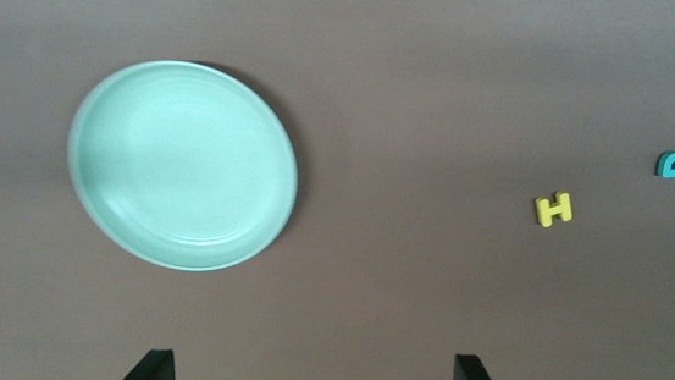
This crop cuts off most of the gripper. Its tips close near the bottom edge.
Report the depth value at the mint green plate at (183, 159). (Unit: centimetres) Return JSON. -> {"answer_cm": 44.2}
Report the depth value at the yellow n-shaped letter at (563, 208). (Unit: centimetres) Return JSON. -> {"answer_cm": 46.9}
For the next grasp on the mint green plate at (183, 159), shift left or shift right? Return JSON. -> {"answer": "left"}
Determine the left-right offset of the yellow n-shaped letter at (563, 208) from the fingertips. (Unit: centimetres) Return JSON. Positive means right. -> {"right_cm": 22.7}
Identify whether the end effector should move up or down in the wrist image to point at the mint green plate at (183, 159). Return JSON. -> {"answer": "up"}
